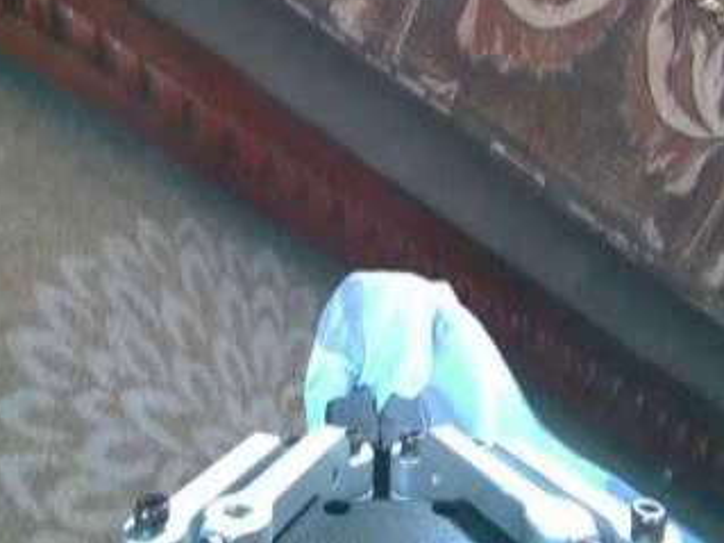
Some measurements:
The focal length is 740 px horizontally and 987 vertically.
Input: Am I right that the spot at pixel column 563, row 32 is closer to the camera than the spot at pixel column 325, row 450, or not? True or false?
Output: false
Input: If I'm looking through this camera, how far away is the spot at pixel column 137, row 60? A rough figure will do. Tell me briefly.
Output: Around 61cm.
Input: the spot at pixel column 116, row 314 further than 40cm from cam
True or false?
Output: true
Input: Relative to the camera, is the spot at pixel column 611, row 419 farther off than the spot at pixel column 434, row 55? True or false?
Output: true
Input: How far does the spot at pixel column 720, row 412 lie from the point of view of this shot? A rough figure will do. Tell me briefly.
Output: Estimated at 94cm.
